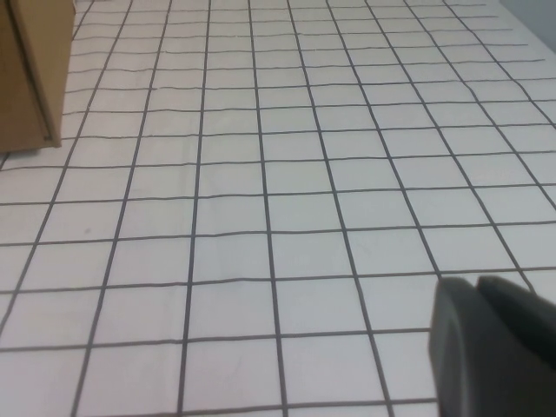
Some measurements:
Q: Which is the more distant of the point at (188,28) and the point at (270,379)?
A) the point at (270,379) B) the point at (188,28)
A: B) the point at (188,28)
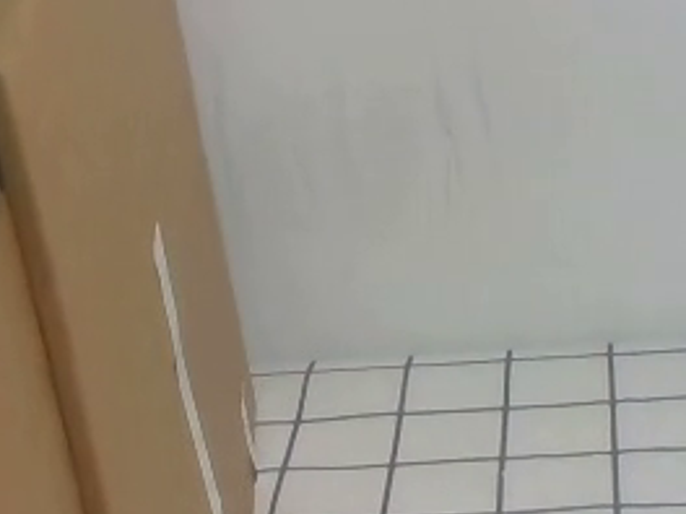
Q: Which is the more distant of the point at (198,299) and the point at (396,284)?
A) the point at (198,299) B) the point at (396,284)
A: B) the point at (396,284)
